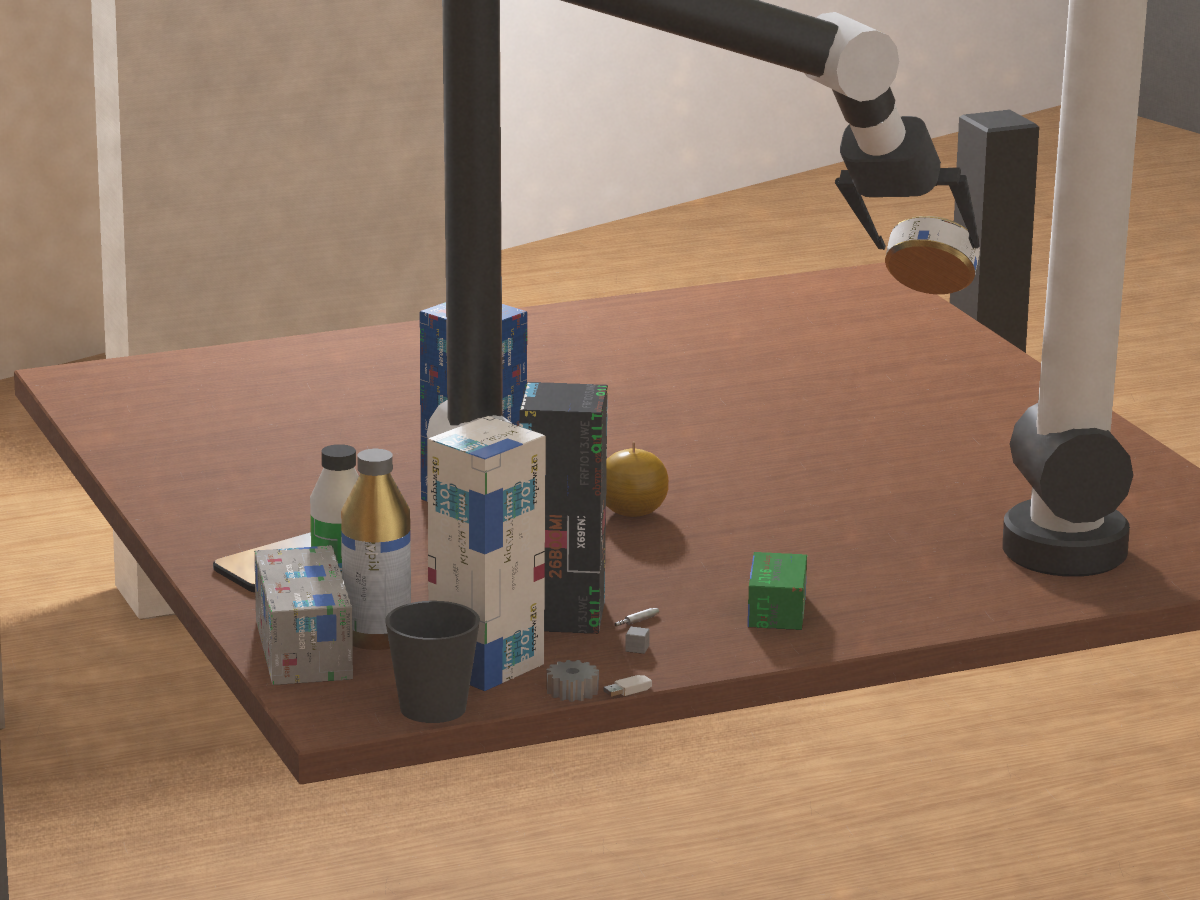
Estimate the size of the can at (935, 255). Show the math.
True span ≈ 8.4 cm
Edge pixels: (888, 245), (976, 264)
Apparent span = √((976 − 888)² + (264 − 245)²) = 90 px
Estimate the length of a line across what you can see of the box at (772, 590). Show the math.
True span ≈ 4.9 cm
Edge pixels: (749, 589), (805, 592)
Apparent span = √((805 − 749)² + (592 − 589)²) = 56 px
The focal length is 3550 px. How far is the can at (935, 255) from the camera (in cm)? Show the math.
Depth = focal length × true span / apparent span = 3550 × 8.4 / 90 = 331.3 cm
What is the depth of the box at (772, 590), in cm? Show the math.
Depth = focal length × true span / apparent span = 3550 × 4.9 / 56 = 310.6 cm
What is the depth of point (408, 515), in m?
3.04
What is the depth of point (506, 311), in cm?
331.3
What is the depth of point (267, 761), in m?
4.35
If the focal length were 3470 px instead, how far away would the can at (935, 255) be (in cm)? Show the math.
Depth = focal length × true span / apparent span = 3470 × 8.4 / 90 = 323.9 cm
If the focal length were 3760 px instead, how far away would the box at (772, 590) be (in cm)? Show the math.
Depth = focal length × true span / apparent span = 3760 × 4.9 / 56 = 329.0 cm
